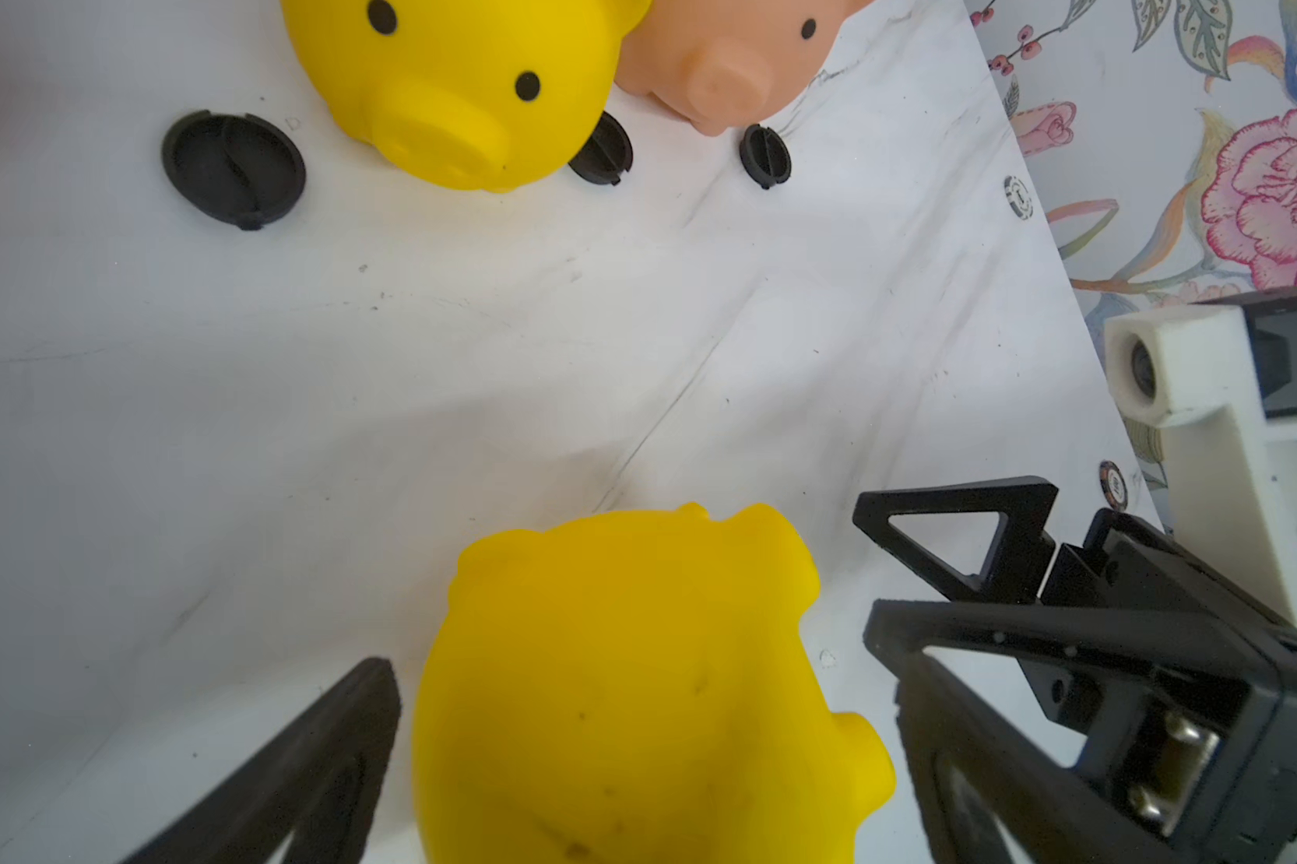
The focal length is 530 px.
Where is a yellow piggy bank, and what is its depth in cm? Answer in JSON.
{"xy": [457, 40], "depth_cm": 13.1}
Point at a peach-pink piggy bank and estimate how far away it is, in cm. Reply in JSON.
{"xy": [727, 49], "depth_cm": 20.8}
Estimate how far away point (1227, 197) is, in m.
0.461
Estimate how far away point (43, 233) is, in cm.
14.1
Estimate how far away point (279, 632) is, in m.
0.147
